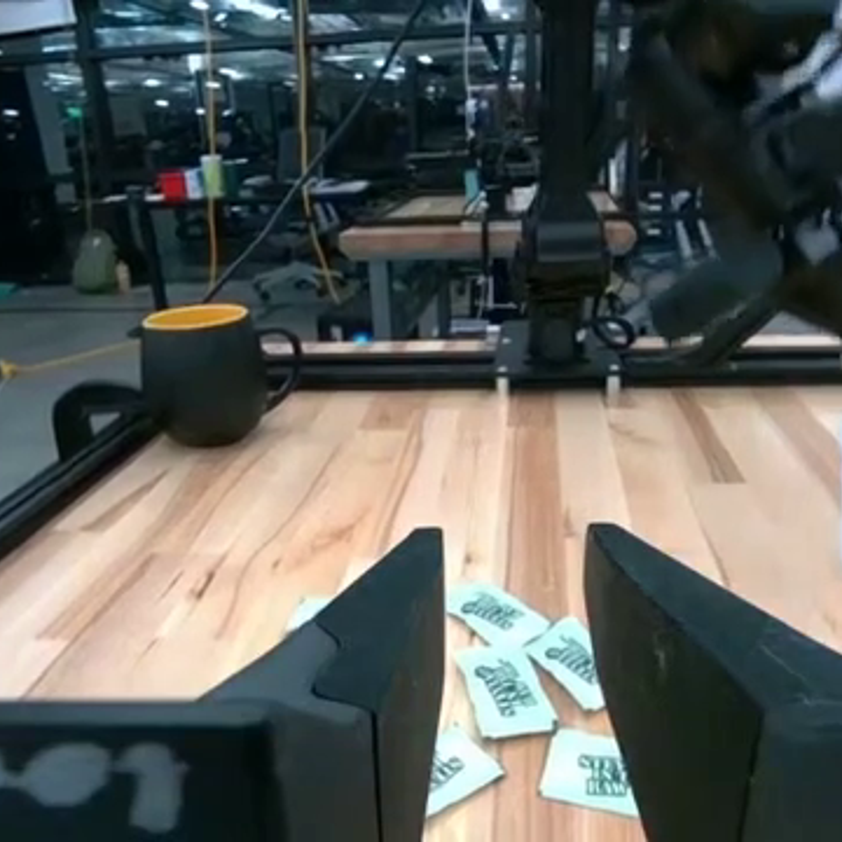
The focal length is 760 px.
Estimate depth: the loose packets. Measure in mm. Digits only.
354
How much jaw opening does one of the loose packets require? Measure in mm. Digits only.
33
